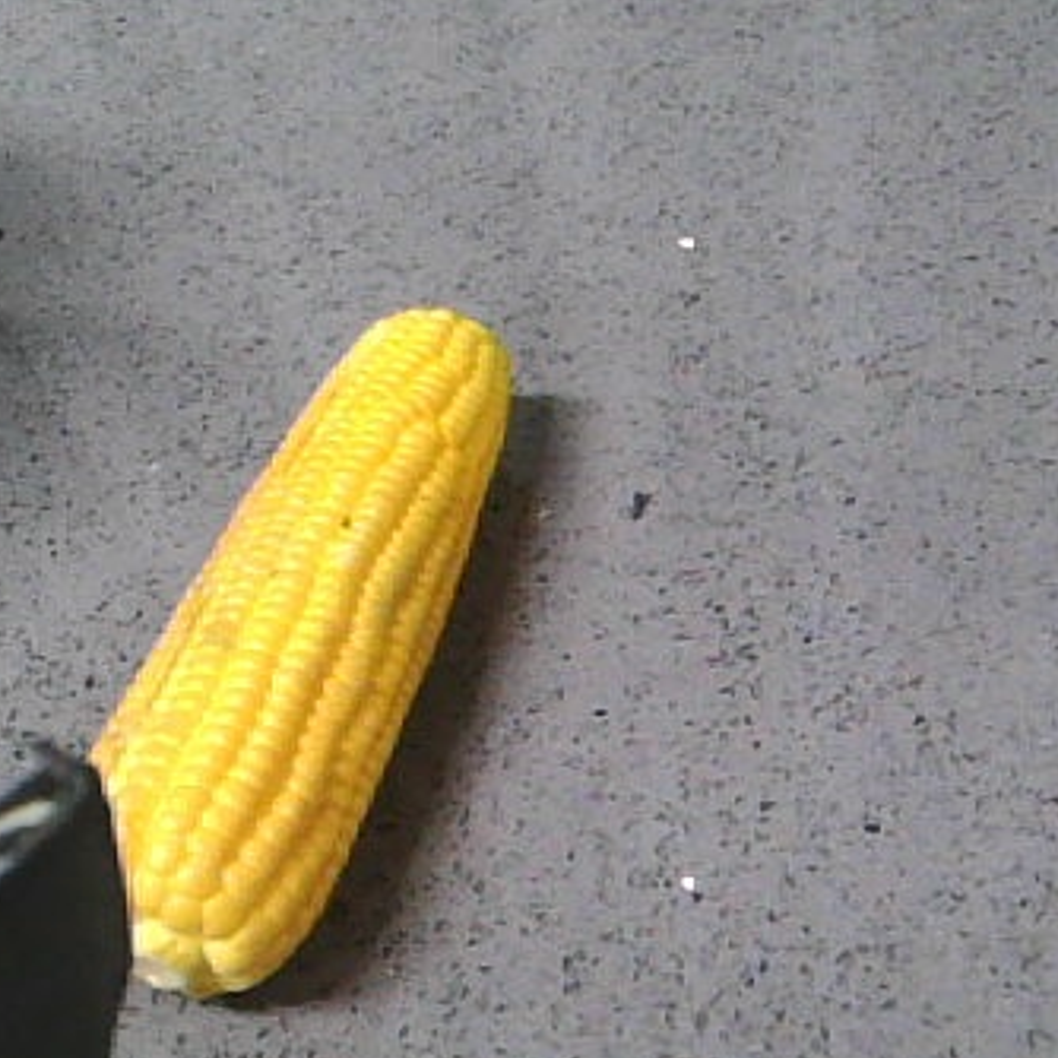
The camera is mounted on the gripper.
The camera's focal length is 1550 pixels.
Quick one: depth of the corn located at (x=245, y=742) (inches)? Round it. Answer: 11 in
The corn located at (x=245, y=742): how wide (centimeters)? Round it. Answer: 5 cm
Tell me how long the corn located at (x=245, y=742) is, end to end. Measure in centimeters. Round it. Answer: 15 cm
